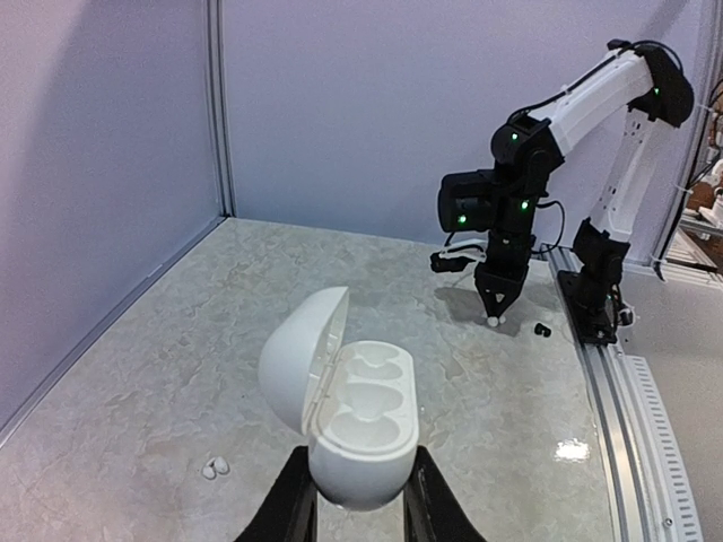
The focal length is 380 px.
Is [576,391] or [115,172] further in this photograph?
[115,172]

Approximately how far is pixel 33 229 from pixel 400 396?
544mm

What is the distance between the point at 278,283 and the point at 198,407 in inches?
10.48

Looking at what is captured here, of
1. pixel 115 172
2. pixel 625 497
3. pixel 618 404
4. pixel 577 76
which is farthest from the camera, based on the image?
pixel 577 76

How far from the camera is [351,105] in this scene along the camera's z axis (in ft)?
2.363

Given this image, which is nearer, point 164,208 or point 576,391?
point 576,391

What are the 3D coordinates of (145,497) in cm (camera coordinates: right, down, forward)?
(-21.7, 23.6, 30.0)

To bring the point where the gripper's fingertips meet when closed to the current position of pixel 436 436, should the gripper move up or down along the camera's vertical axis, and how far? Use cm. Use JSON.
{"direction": "down", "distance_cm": 13.6}

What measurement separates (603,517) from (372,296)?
0.455 meters

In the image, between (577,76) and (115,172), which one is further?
(577,76)

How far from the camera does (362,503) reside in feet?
0.234

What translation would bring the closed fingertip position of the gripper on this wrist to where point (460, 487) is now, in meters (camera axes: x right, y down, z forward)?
(0.103, 0.172, 0.244)

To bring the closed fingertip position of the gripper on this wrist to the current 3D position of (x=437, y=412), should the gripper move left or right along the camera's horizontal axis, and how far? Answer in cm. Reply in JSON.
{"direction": "right", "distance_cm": 9.2}

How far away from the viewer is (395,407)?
82 mm

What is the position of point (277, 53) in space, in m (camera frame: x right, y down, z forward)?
(-0.165, -0.433, 0.693)

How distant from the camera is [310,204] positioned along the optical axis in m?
0.858

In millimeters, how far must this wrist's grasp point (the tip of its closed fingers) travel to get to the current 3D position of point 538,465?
363

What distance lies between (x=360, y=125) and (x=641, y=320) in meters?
0.654

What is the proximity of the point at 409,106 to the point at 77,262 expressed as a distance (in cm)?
64.4

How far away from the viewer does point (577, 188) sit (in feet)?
2.305

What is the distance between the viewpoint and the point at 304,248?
2.400 ft

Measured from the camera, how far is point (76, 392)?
398mm

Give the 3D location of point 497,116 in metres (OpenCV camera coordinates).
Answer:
(0.265, -0.283, 0.664)

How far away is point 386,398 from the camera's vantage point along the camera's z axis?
0.085m

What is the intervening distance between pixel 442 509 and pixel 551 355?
1.676 feet

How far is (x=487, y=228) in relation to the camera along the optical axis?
17.79 inches

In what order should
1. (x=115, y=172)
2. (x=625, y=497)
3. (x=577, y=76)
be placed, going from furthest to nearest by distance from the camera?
(x=577, y=76)
(x=115, y=172)
(x=625, y=497)
